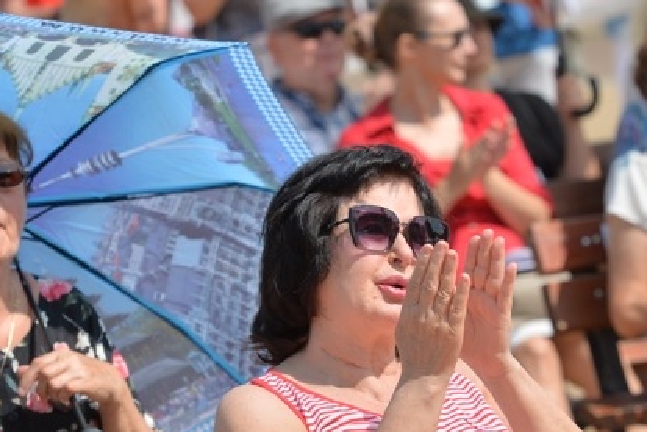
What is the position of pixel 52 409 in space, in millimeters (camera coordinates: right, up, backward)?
(-556, -396, -8848)

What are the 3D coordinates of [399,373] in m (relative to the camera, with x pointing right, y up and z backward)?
(0.14, -0.29, -8.06)

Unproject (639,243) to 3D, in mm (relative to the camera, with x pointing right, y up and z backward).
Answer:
(1040, -90, -14127)

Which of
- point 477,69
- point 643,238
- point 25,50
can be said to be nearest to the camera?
point 25,50

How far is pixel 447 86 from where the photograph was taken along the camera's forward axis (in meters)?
16.1

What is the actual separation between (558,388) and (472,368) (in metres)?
7.49

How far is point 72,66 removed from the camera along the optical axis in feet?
30.1

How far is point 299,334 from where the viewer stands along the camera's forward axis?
820 cm

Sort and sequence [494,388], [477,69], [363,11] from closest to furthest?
1. [494,388]
2. [477,69]
3. [363,11]

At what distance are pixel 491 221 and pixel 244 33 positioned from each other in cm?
435

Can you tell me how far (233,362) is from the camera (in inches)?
386

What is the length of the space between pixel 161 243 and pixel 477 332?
2.24 metres

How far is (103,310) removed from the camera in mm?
9833

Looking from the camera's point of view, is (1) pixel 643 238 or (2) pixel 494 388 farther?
(1) pixel 643 238

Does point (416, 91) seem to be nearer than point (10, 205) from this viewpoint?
No

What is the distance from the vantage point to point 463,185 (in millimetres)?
14979

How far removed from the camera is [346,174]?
8018 mm

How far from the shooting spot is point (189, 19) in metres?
19.8

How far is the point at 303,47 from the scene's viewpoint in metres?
17.2

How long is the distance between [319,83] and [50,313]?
8.16 metres

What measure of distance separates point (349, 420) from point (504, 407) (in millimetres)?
283

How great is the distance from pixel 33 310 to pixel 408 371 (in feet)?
7.06

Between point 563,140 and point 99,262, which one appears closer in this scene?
point 99,262
